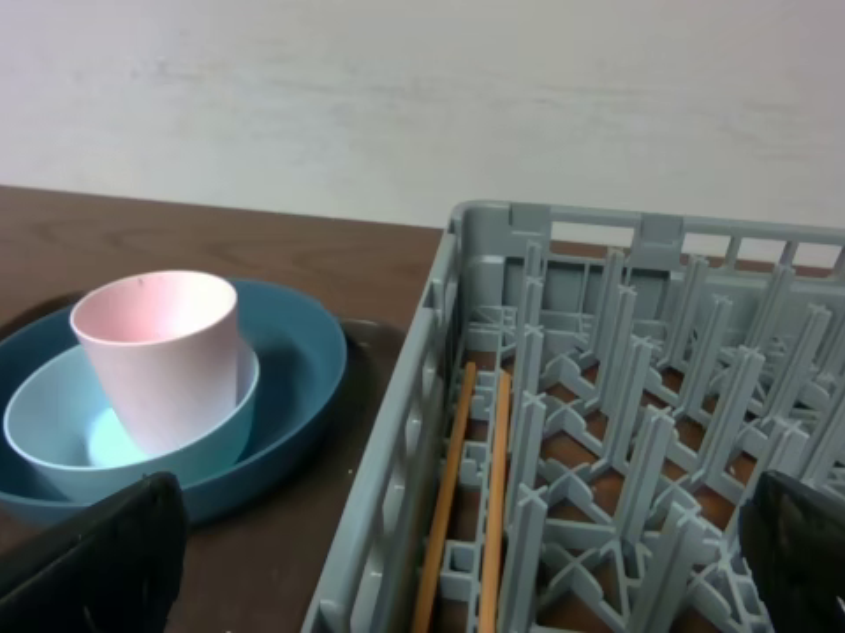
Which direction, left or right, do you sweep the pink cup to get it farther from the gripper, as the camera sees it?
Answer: Left
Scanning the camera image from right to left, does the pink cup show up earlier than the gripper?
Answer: No
